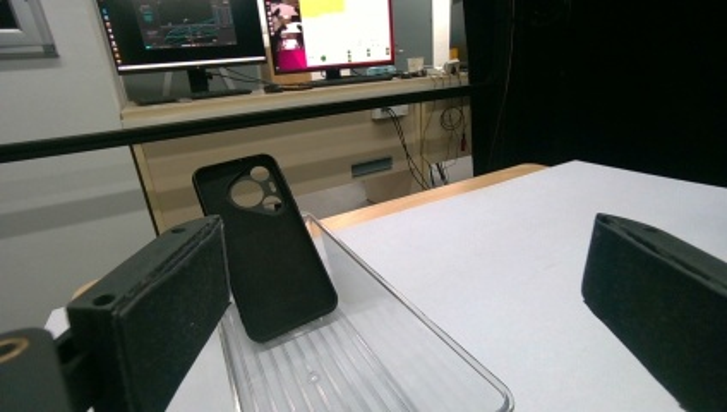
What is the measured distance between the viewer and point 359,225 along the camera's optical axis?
1.627ft

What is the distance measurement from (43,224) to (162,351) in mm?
1451

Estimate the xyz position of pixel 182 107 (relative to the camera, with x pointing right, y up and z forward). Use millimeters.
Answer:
(-627, 338, 1270)

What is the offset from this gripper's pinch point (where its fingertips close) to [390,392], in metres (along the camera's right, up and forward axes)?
(0.006, -0.112, 0.124)

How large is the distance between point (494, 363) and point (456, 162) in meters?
1.73

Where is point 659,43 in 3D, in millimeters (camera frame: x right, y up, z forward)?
(861, 474, 1080)

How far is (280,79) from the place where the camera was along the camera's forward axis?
1.88 meters

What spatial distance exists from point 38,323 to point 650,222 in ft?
5.44

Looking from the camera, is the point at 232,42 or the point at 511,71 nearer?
the point at 511,71

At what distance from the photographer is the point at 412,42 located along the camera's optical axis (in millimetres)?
3211

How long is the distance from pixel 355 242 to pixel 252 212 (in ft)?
0.49

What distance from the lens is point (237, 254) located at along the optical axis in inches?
12.38

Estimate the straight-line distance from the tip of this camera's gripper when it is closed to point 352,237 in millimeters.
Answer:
353

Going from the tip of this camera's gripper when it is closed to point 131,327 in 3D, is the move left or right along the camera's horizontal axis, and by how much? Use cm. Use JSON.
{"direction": "left", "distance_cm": 4.5}

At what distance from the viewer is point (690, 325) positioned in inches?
2.51

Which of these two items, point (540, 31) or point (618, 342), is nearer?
point (618, 342)

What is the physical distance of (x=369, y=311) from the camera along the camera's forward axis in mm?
261

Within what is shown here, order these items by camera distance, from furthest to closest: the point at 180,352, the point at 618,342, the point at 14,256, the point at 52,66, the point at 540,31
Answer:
the point at 540,31
the point at 14,256
the point at 52,66
the point at 618,342
the point at 180,352

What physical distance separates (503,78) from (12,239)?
1738 millimetres

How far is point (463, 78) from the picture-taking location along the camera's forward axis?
177.8 centimetres

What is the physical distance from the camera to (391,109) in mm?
1620

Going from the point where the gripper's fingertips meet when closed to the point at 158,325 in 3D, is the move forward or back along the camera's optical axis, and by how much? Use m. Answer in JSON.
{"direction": "back", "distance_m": 0.050}

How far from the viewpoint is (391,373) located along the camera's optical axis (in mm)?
251

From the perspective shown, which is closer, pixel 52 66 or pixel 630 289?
pixel 630 289

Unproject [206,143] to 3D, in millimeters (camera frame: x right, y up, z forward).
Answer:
(-573, 225, 1339)

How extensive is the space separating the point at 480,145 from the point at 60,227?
5.059ft

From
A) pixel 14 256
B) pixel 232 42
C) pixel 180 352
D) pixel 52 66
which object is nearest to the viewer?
pixel 180 352
